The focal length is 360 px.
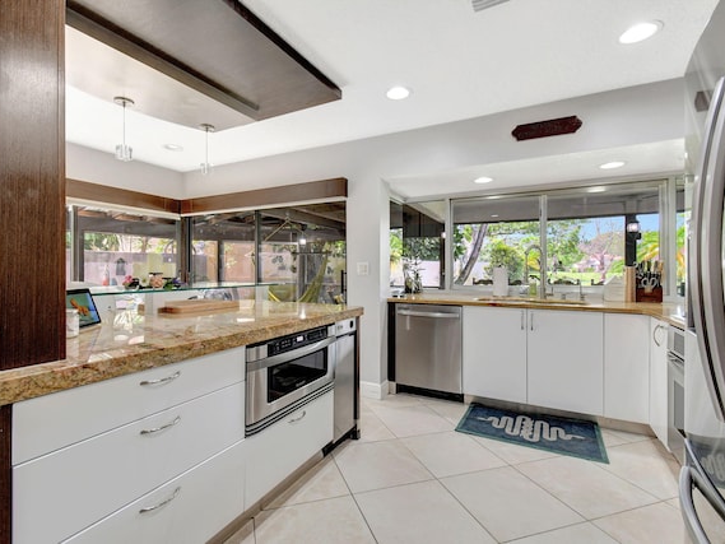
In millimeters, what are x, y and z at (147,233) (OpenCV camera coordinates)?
(-2730, -483, 4473)

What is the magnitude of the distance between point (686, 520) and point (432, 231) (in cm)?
320

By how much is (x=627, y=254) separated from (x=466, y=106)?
6.41 ft

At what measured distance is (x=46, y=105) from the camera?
983 mm

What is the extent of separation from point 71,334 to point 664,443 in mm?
3360

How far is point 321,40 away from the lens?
2.01 meters

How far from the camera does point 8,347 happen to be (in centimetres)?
90

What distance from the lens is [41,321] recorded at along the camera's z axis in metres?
0.97

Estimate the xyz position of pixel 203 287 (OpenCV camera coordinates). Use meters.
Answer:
(-1.14, 0.11, 2.55)

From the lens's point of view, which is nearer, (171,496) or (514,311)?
(171,496)

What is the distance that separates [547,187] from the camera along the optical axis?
3.54m

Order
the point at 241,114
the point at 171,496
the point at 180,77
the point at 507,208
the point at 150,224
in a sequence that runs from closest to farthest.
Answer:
the point at 171,496 → the point at 180,77 → the point at 241,114 → the point at 507,208 → the point at 150,224

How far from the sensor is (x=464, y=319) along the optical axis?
322cm

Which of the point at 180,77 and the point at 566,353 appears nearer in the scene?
the point at 180,77

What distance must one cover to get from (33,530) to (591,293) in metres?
3.88

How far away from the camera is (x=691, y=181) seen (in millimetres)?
1266

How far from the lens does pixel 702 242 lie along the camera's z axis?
2.99 feet

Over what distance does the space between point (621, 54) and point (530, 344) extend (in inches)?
80.0

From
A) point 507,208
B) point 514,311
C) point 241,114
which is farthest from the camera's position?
point 507,208

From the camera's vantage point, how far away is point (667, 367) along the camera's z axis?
2404 mm

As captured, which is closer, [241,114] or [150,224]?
[241,114]

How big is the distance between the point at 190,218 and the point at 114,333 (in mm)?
3676

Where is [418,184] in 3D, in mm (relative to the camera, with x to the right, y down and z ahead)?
(537, -855, 3564)
